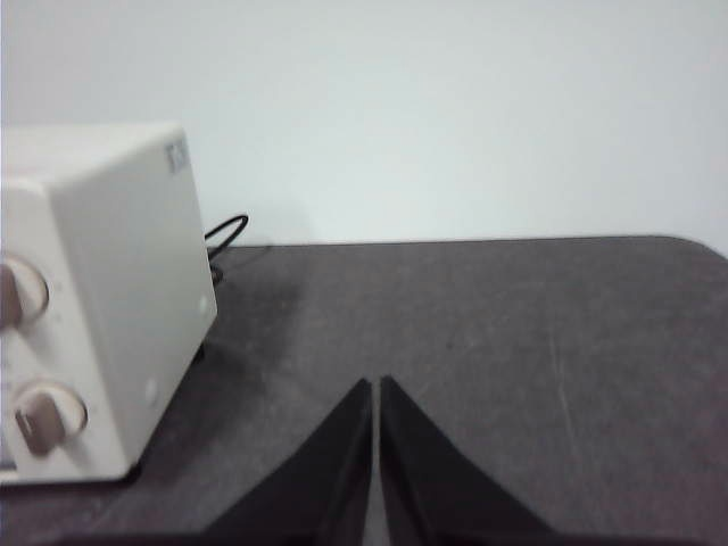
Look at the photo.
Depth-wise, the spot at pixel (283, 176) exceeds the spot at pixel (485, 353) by 23 centimetres.
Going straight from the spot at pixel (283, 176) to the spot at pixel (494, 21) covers 33 centimetres.
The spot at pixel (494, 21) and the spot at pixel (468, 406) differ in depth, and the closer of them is the spot at pixel (468, 406).
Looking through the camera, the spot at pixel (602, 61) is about 64 centimetres away.
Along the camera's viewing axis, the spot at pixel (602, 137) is 68 centimetres out.
